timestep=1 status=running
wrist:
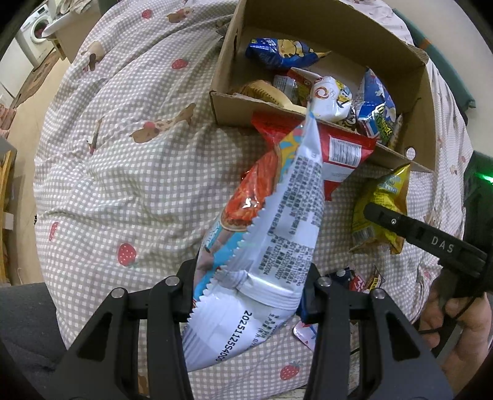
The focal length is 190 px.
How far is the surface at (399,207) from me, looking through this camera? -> approx. 14.5 cm
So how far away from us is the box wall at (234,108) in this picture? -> approx. 14.1 cm
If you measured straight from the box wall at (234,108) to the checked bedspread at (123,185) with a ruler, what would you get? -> approx. 12.8 cm
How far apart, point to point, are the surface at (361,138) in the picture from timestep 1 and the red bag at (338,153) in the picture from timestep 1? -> approx. 2.8 cm
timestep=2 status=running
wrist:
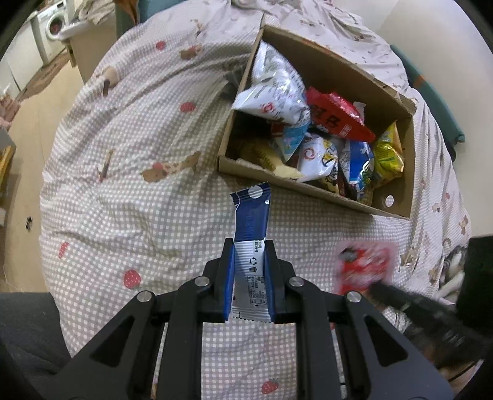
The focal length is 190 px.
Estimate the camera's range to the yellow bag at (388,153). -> approx. 23.0 cm
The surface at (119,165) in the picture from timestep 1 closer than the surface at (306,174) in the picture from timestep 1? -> no
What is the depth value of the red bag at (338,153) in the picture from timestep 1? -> approx. 13.4 cm
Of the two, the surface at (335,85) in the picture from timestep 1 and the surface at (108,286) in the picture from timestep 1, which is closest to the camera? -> the surface at (108,286) in the picture from timestep 1
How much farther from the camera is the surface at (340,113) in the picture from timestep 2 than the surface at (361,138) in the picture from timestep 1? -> 6.3 cm
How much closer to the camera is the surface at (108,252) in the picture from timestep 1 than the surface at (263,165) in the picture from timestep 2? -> 5.9 cm
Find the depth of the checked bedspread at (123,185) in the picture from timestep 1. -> approx. 15.8 cm
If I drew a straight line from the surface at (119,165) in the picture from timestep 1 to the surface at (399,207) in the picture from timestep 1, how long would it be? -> approx. 28.5 cm
